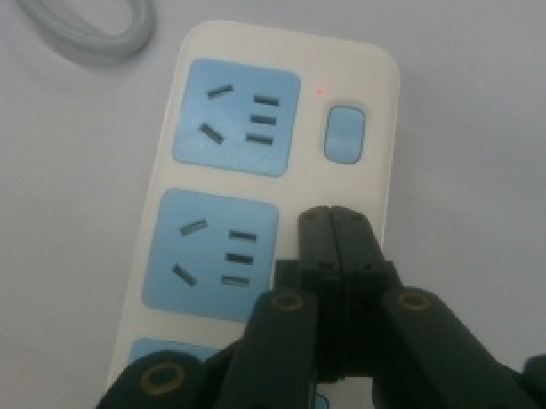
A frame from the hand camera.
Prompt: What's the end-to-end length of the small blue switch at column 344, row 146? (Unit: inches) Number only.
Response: 0.7

